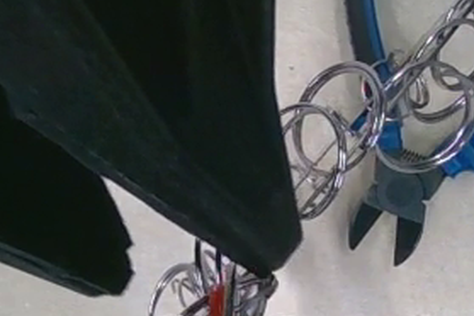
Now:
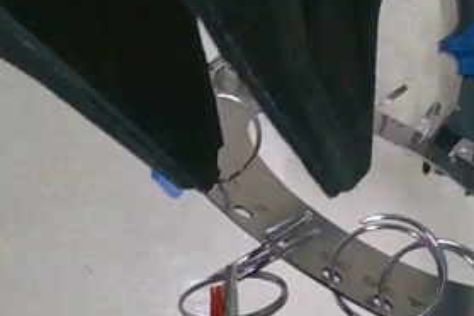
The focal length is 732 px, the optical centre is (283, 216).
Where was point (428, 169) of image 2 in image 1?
[355, 244]
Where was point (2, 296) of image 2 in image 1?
out of view
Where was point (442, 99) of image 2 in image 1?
[360, 173]
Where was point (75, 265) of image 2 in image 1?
out of view
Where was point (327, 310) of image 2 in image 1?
out of view
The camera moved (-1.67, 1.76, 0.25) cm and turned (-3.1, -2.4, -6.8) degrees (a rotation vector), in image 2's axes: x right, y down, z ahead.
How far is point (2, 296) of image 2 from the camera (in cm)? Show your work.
In image 1: out of view, so can't triangulate
Estimated depth ≈ 34.4 cm
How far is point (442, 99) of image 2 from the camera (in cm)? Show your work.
In image 1: (360, 173)
Lens distortion: small
Corrected for the turn = (360, 173) rotated by (3.1, 2.4, 6.8) degrees = (398, 144)
Shift in y = 144 − 99 = 45 px
Pixels from centre = 144 − 216 = -72 px
Depth = (focal length × move down − pixels from centre × move ahead) / shift = (732 × 1.76 − (-72) × 0.25) / 45 = (1288.32 − (-18)) / 45 = 1306.32 / 45 = 29.0 cm
